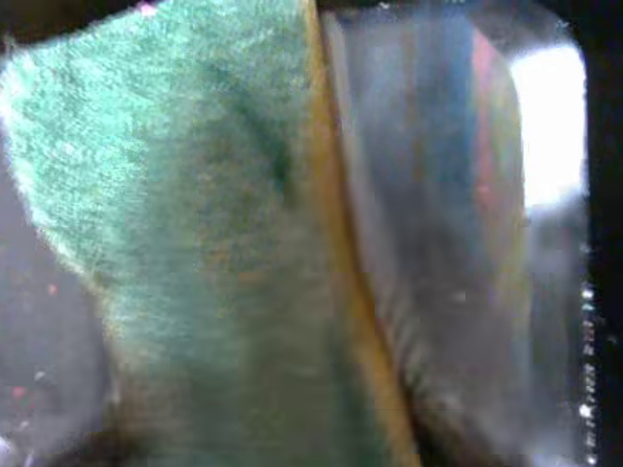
How far is the green sponge at <213, 256> from the end of the gripper fingers (millimeters)? roughly 38 millimetres
